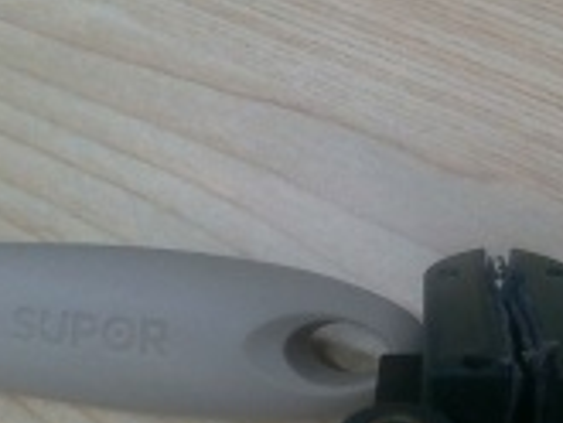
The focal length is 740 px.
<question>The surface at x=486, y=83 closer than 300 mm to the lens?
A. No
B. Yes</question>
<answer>B. Yes</answer>
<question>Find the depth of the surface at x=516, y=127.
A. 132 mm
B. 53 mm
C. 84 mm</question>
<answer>A. 132 mm</answer>
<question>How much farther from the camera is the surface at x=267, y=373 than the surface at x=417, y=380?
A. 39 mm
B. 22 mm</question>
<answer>B. 22 mm</answer>
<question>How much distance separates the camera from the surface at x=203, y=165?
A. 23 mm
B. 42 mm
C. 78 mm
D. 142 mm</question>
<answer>D. 142 mm</answer>
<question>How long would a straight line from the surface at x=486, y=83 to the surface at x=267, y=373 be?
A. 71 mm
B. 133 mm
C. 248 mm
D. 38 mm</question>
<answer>A. 71 mm</answer>
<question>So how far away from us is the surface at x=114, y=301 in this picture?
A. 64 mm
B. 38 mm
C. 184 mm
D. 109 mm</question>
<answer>D. 109 mm</answer>
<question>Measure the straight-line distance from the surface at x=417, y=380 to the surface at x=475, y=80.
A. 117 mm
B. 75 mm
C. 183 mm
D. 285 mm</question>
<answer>B. 75 mm</answer>
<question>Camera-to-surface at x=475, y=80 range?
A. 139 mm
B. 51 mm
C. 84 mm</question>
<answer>A. 139 mm</answer>
